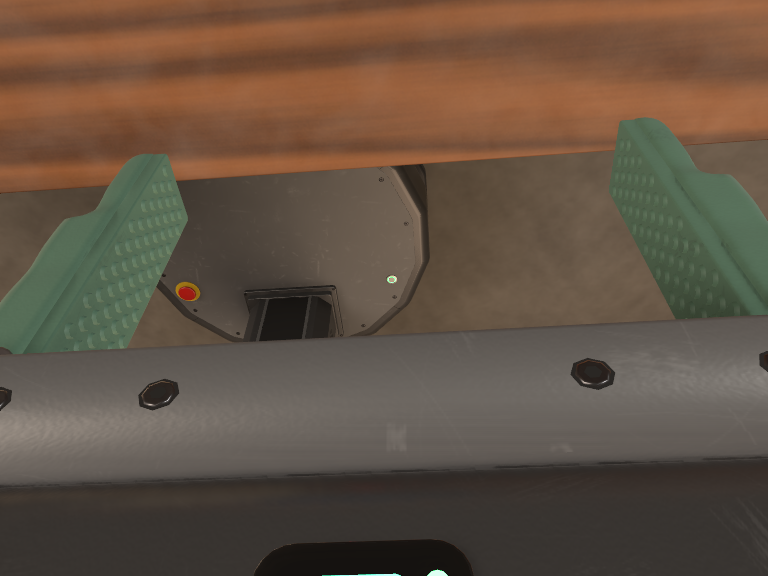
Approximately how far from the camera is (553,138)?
430 mm

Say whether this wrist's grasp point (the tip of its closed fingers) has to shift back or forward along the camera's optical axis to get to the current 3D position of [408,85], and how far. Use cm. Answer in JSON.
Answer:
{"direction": "forward", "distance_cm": 24.7}

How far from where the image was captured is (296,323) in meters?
1.158

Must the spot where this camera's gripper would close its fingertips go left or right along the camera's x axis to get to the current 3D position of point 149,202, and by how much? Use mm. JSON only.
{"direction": "left", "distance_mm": 56}

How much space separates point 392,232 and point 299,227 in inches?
6.62

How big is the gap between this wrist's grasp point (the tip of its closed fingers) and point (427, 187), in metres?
1.224

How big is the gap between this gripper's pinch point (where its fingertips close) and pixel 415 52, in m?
0.263

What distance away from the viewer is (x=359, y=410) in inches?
2.76

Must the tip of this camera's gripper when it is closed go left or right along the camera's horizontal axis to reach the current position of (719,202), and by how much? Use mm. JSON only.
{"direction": "right", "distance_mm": 61}

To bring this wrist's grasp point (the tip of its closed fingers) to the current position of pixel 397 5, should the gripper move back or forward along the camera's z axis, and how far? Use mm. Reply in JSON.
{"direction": "forward", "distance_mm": 217}

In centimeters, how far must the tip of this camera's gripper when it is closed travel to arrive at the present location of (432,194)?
123.4

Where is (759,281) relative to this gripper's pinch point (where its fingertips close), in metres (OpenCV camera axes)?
(0.058, 0.029, -0.061)

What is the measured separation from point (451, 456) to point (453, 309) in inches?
60.34

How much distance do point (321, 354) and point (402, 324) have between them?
1.548m

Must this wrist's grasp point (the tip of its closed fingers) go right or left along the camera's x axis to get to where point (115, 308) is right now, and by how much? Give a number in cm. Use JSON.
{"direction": "left", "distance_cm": 5.6}

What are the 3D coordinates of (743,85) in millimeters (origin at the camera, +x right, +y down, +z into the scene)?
(231, -130, 405)

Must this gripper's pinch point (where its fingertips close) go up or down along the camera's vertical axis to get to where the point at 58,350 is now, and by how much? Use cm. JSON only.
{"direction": "down", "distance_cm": 4.0}

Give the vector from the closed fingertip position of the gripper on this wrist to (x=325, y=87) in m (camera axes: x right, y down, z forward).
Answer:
(-0.040, -0.101, 0.249)

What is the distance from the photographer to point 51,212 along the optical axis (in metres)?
1.422

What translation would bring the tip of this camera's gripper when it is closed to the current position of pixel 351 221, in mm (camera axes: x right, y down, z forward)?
(-60, -89, 967)
